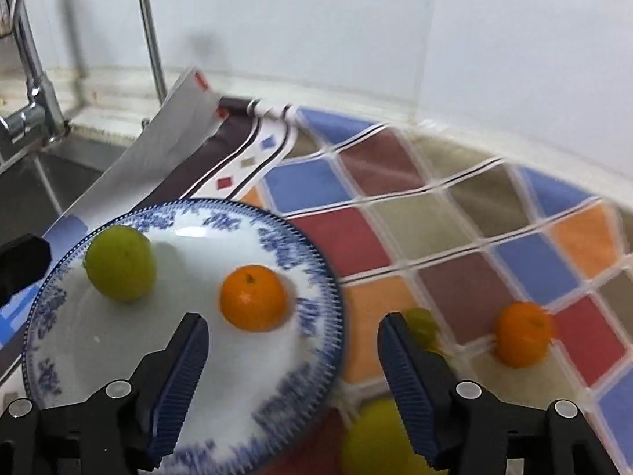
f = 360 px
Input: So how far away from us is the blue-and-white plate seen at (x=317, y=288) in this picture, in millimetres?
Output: Approx. 225 millimetres
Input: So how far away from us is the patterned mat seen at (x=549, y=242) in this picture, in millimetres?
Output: Approx. 263 millimetres
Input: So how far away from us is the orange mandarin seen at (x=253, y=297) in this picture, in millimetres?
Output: Approx. 197 millimetres
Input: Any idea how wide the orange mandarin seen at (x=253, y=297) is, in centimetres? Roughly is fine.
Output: Approx. 4 centimetres
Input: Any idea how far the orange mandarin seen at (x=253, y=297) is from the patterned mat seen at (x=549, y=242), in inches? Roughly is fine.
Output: Approx. 10 inches
